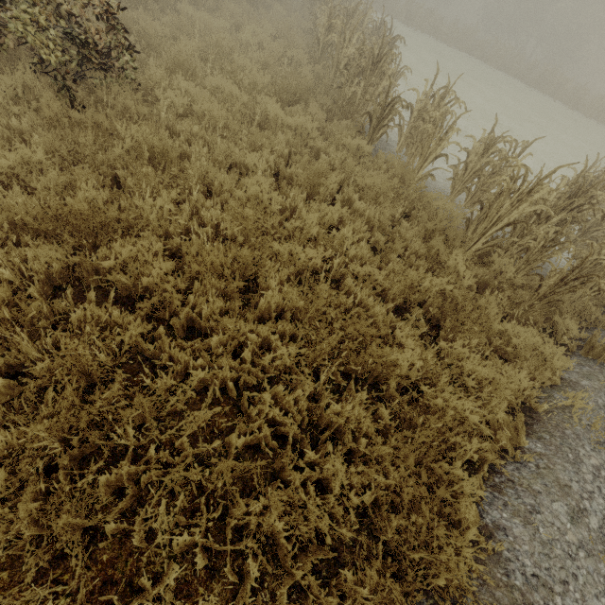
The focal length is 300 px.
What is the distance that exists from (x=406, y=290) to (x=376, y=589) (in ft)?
10.4

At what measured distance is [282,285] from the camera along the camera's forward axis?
3.75 metres

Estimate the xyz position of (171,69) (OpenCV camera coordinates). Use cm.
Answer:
(-277, -493, 641)

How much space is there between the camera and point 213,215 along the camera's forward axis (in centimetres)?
396

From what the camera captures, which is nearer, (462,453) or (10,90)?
(462,453)

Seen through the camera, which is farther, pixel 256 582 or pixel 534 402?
pixel 534 402

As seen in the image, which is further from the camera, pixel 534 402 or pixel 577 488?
pixel 534 402

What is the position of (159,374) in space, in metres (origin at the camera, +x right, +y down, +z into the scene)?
(-1.28, 0.64, 2.70)

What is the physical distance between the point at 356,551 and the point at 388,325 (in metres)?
2.38

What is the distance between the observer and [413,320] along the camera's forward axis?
13.6 ft

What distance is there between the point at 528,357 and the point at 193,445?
442 centimetres

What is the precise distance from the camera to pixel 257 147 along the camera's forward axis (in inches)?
218

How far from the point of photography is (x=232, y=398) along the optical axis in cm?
301

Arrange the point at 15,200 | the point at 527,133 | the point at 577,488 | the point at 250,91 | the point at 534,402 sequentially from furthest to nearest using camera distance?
the point at 527,133 → the point at 250,91 → the point at 534,402 → the point at 15,200 → the point at 577,488

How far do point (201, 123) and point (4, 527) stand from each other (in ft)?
19.9

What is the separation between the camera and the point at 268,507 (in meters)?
2.39

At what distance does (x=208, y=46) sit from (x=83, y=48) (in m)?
4.39

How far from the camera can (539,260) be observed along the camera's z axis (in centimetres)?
496

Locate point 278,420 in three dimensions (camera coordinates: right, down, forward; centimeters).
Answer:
(-23, 111, 286)

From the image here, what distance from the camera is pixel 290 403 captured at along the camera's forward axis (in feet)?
9.30

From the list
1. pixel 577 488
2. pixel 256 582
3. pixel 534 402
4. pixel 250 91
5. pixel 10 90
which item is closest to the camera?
pixel 256 582
